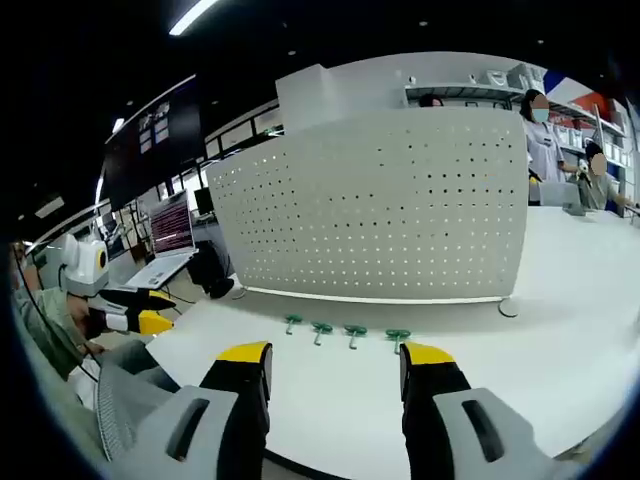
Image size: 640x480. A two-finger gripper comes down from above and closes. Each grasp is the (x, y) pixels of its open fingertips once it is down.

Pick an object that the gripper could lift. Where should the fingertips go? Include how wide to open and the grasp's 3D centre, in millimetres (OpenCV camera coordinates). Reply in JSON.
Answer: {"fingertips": [[380, 340], [416, 331]], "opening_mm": 67, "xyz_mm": [115, 157, 335]}

